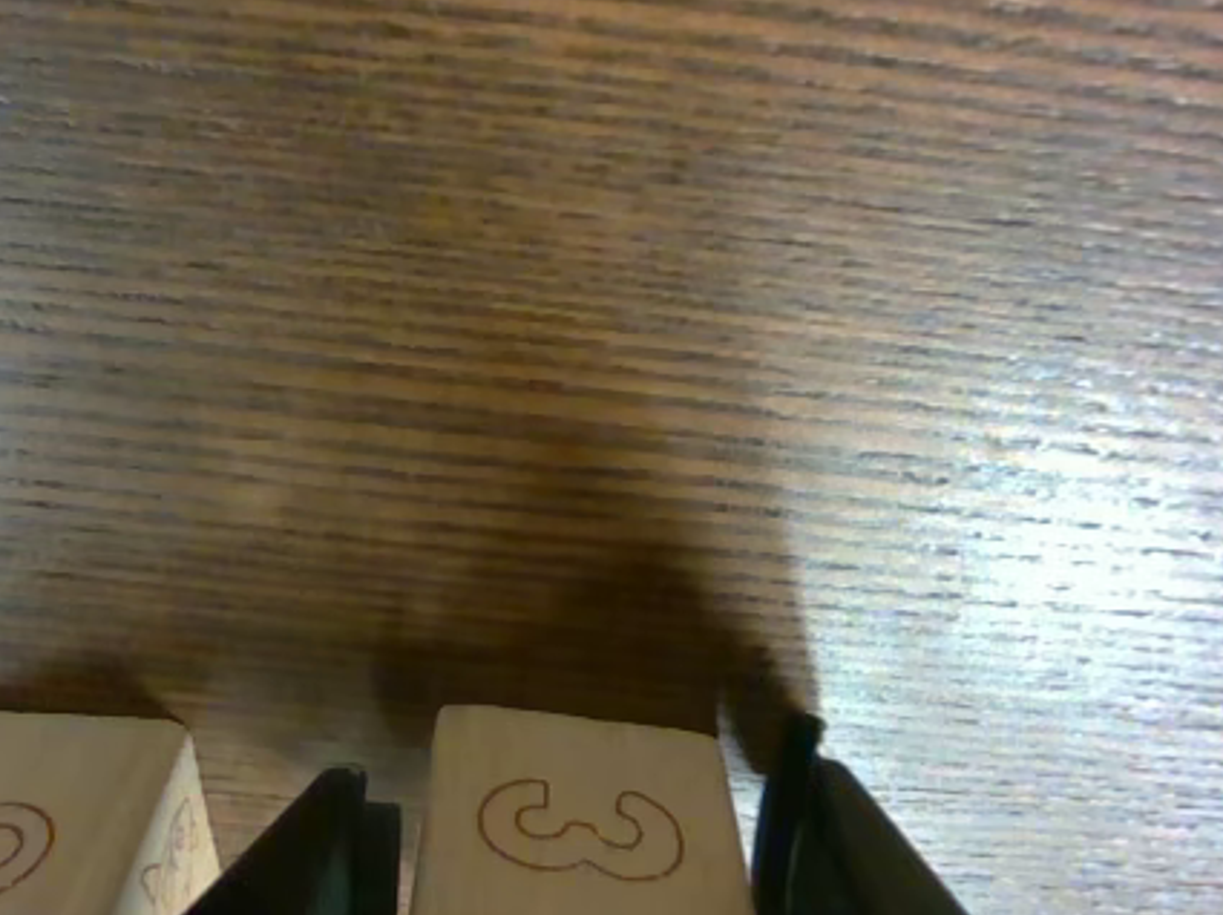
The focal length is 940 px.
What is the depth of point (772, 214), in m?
0.07
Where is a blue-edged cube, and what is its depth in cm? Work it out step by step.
Pixel: (574, 858)
Endpoints: (421, 844), (742, 865)
Apparent size = sqrt((742 - 421)^2 + (865 - 844)^2) = 322 px
Real size: about 2.9 cm
Depth = focal length * real size / apparent size = 940 * 2.9 / 322 = 8.5 cm
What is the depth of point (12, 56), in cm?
6.6
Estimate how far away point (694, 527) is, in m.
0.09
